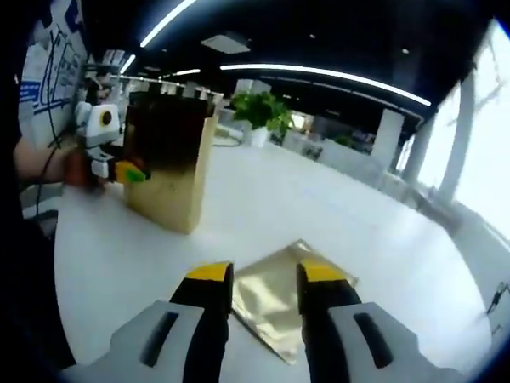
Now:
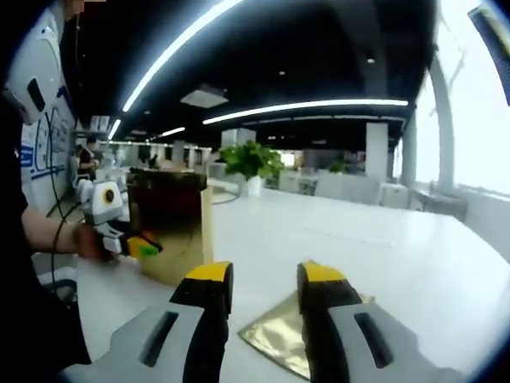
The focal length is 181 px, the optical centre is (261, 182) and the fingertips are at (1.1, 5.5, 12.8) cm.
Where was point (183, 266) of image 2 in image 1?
[171, 202]
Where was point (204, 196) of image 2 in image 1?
[207, 125]
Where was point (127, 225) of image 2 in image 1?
[119, 150]
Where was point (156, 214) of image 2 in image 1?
[152, 140]
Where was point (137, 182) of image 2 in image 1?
[138, 103]
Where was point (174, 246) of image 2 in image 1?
[164, 177]
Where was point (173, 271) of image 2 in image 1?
[160, 204]
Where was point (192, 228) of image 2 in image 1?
[187, 163]
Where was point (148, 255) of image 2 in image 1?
[135, 182]
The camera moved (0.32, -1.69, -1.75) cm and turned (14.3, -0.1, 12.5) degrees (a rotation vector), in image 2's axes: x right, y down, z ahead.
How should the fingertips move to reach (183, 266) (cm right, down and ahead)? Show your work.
Match in image 1: (171, 202)
Lens distortion: too large to triangulate
Depth by eye ≈ 21.1 cm
Right of the camera ≈ -10.7 cm
Down from the camera ≈ 11.5 cm
Offset = (right, down, depth) - fingertips = (-10.7, 11.5, 21.1) - (1.1, 5.5, 12.8) = (-11.8, 6.0, 8.3) cm
Between the fingers? no
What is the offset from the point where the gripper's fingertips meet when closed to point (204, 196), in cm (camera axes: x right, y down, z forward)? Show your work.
Match in image 1: (207, 125)
Lens distortion: too large to triangulate
Depth by eye ≈ 20.1 cm
Right of the camera ≈ -6.6 cm
Down from the camera ≈ 1.5 cm
Offset = (right, down, depth) - fingertips = (-6.6, 1.5, 20.1) - (1.1, 5.5, 12.8) = (-7.7, -4.0, 7.3) cm
Between the fingers? no
